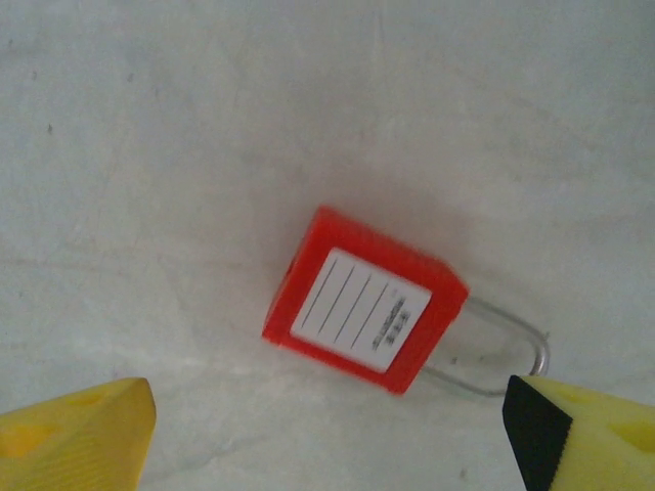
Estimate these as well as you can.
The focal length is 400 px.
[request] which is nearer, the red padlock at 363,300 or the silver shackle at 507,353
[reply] That's the red padlock.
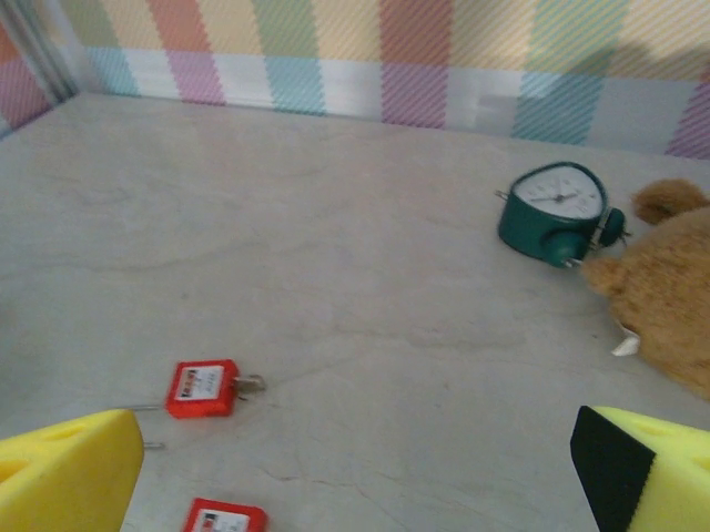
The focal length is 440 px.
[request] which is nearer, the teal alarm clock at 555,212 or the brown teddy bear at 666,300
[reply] That's the brown teddy bear.
